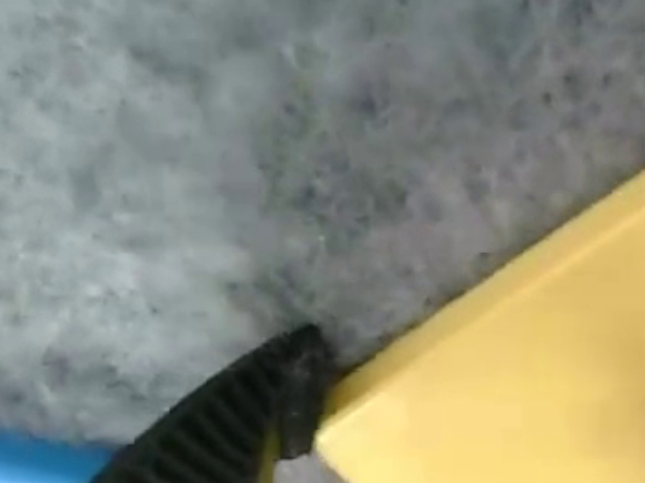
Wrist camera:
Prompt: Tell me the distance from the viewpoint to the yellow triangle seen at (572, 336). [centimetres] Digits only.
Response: 10.2

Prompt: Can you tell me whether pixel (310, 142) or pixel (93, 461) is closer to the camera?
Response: pixel (310, 142)

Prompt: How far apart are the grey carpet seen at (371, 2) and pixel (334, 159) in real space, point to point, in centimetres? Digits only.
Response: 2.0

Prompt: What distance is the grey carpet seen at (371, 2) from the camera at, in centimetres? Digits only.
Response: 9.7

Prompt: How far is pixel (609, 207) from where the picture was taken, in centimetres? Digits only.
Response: 9.9

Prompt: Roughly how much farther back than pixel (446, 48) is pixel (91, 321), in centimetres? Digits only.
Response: 2.4

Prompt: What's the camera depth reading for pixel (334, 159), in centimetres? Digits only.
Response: 10.6

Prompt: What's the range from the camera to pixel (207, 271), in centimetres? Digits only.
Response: 11.6

